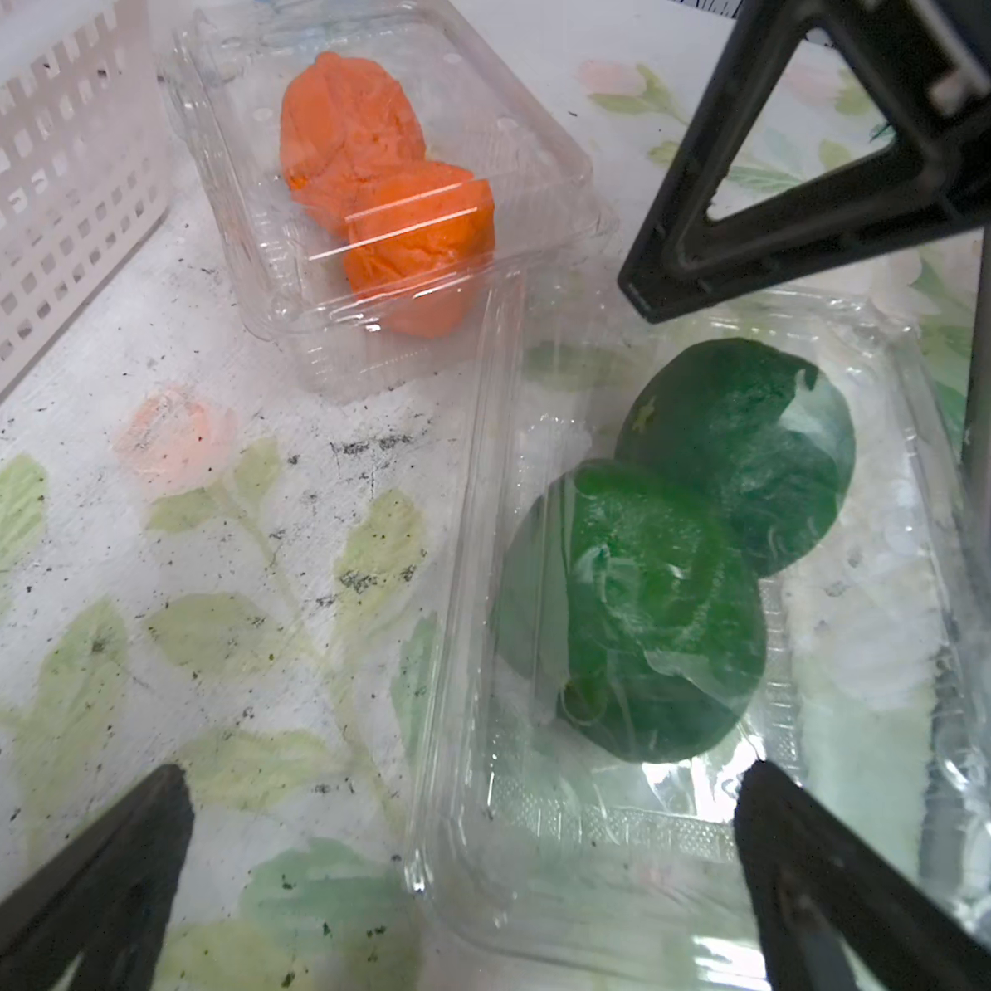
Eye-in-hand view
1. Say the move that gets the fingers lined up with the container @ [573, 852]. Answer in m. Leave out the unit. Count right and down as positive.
(+0.029, +0.069)
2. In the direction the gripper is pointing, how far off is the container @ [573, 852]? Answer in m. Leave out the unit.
0.033
